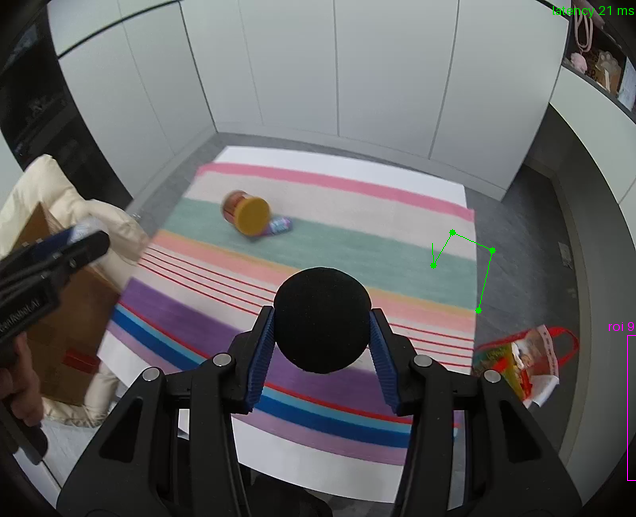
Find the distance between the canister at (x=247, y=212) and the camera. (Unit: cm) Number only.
33.0
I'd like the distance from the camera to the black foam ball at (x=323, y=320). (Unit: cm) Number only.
11.5
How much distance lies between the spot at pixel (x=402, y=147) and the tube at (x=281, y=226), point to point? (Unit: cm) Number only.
94.2
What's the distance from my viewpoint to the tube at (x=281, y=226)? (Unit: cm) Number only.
36.5
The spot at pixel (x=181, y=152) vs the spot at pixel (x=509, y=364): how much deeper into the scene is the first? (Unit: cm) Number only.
89.7
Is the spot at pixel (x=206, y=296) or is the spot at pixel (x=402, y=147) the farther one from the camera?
spot at pixel (x=402, y=147)
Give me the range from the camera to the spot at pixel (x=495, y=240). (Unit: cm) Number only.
87.3
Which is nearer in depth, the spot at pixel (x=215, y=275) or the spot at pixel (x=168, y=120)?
spot at pixel (x=215, y=275)
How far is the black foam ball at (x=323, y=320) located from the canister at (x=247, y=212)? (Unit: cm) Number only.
25.5
